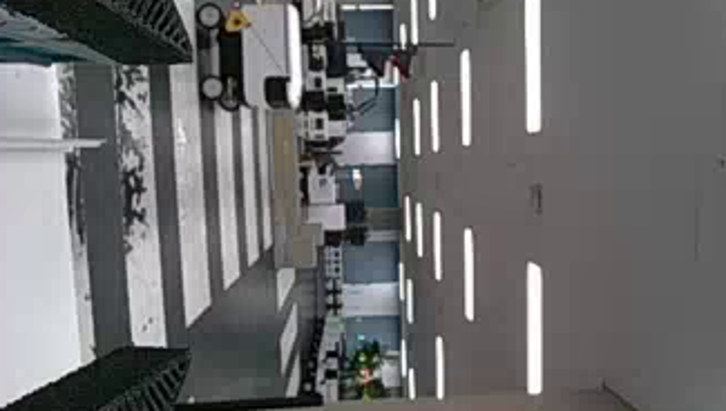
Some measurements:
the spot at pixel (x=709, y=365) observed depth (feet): 7.1
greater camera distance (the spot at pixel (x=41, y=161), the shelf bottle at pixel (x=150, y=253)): Not found
